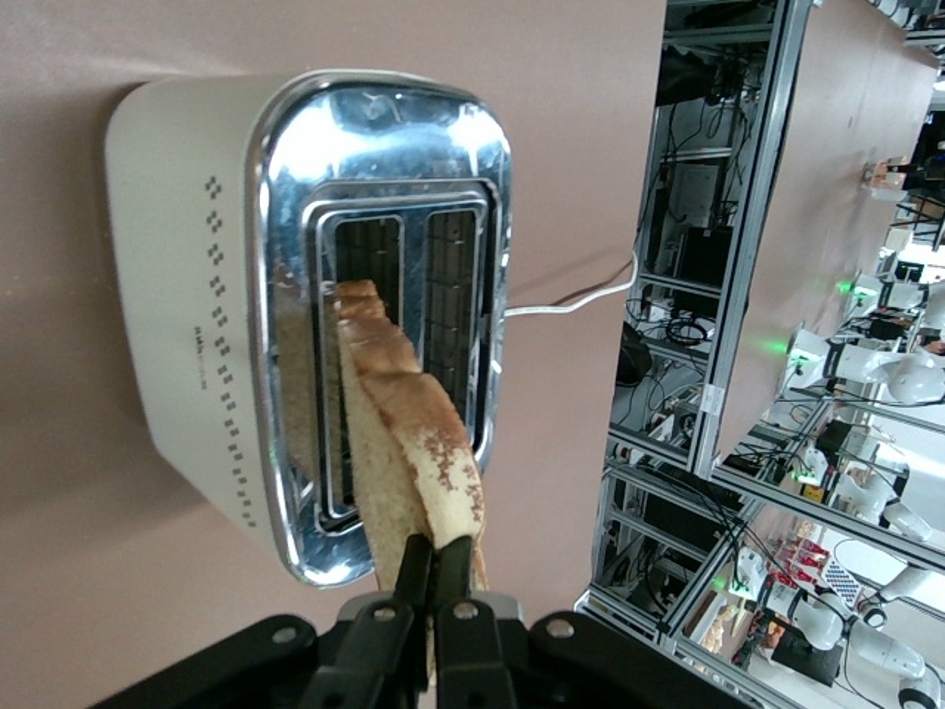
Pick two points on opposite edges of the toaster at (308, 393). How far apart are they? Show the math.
Real span ≈ 22.0 cm
Opposite edges: (308, 74), (308, 581)
Span in pixels = 581 - 74 = 507 px
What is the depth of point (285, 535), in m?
0.257
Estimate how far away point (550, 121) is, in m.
0.601
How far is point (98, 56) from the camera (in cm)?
30.1
